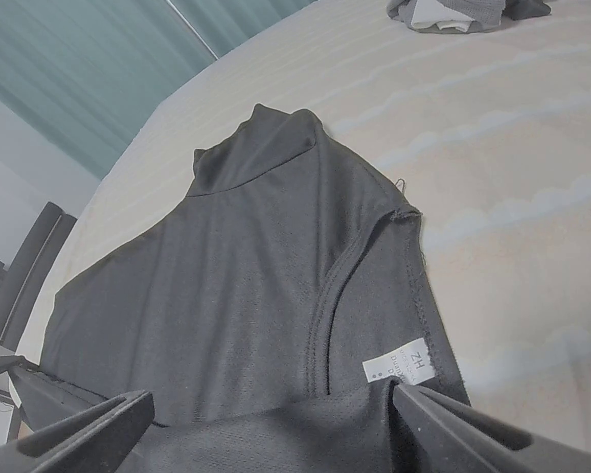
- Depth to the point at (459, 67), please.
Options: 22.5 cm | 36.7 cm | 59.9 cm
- 22.5 cm
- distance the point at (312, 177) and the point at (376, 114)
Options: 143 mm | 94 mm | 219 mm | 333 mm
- 94 mm
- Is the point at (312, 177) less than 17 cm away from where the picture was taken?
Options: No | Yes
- No
